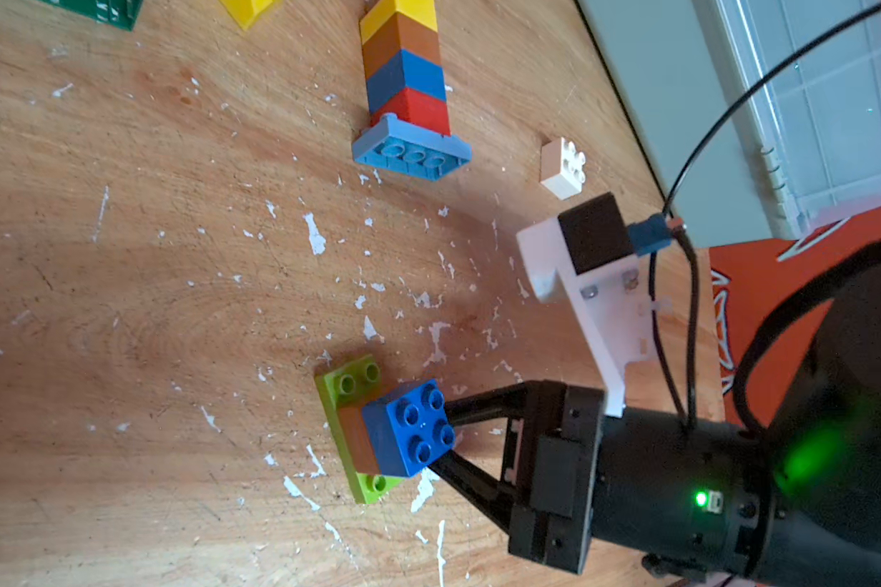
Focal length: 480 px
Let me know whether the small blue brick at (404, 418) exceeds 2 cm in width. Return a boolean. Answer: true
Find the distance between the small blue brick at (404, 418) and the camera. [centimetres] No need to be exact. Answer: around 21 cm
